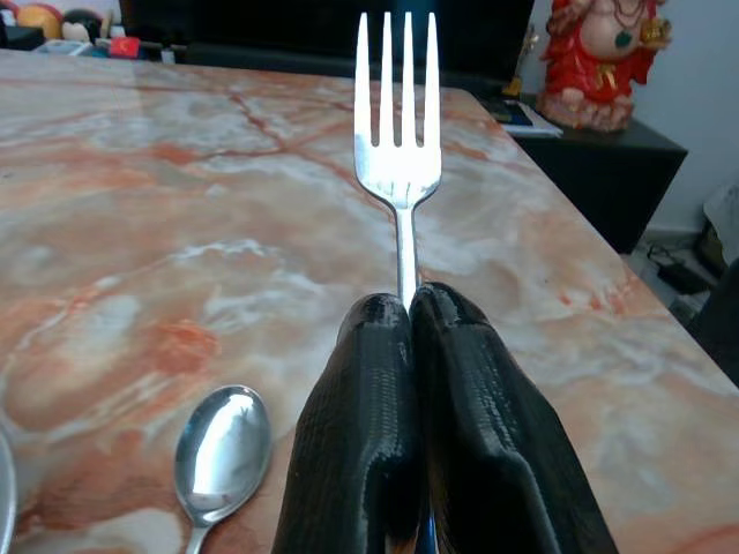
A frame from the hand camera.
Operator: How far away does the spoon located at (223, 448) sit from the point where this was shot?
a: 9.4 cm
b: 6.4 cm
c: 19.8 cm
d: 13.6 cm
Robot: c: 19.8 cm
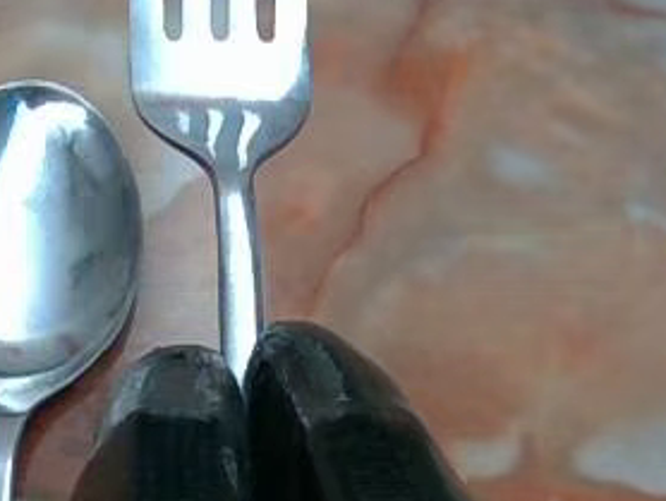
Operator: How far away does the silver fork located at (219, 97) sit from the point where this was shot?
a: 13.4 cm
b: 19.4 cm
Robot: a: 13.4 cm
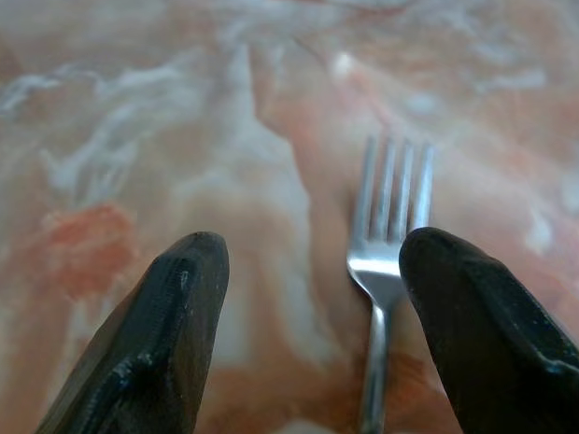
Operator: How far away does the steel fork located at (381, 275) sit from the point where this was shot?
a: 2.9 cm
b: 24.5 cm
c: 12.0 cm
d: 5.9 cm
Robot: c: 12.0 cm
